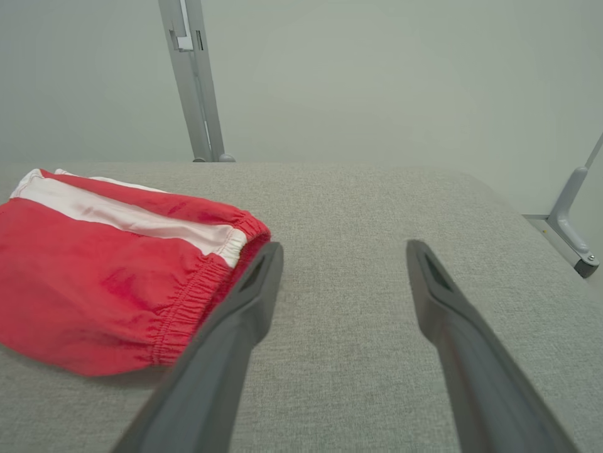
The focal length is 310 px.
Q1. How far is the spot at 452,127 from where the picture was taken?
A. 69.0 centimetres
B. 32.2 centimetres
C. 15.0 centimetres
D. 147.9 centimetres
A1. A.

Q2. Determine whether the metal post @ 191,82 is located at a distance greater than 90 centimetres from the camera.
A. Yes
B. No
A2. B.

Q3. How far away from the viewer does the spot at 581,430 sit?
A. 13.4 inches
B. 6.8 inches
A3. B.

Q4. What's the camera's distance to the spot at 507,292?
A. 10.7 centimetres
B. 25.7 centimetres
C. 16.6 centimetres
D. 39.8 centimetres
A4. B.

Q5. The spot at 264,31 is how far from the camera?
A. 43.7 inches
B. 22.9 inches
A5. B.

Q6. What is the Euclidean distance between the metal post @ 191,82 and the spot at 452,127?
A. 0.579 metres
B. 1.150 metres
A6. A.

